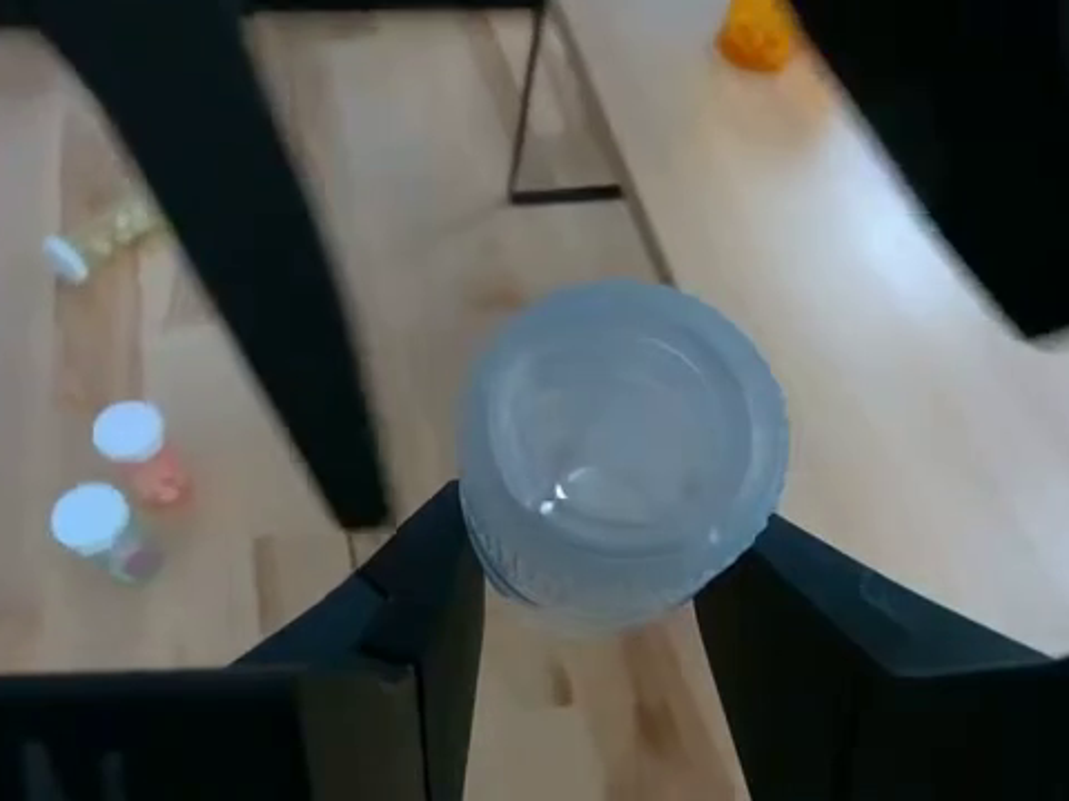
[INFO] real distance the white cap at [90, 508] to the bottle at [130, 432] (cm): 3.4
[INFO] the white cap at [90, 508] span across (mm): 29
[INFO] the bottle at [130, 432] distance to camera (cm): 29.7
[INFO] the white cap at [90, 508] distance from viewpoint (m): 0.279
